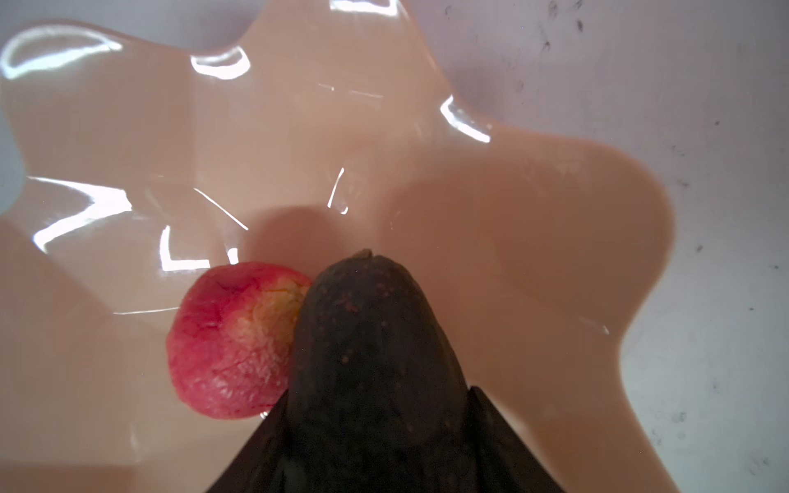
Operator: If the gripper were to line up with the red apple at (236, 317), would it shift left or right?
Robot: left
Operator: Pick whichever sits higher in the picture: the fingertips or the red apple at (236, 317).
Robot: the red apple at (236, 317)
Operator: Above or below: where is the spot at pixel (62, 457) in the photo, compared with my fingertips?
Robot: below
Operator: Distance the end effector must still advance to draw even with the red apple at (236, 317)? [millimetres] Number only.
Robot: 9
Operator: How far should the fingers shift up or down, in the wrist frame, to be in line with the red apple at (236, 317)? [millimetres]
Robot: up 28
